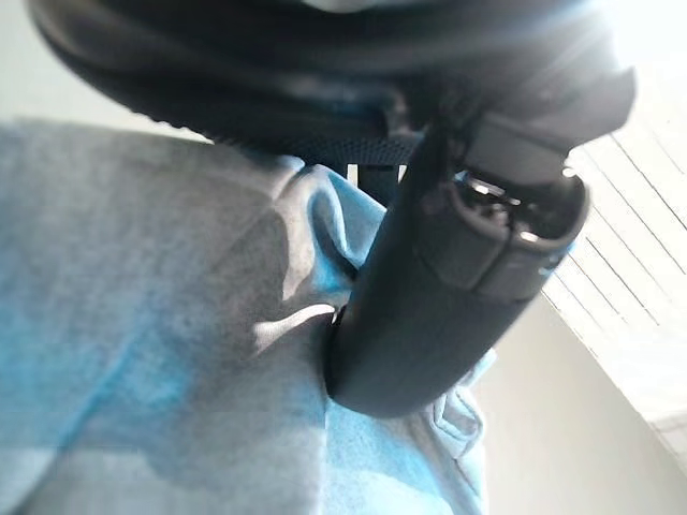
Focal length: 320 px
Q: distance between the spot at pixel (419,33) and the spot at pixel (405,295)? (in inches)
approximately 1.6 in
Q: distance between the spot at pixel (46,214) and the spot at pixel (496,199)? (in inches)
approximately 5.1 in
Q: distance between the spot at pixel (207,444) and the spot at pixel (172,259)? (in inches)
approximately 2.2 in
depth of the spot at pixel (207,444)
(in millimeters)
approximately 83 mm
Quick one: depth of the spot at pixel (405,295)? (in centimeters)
approximately 6.3 cm
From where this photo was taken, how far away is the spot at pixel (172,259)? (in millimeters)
approximately 102 mm
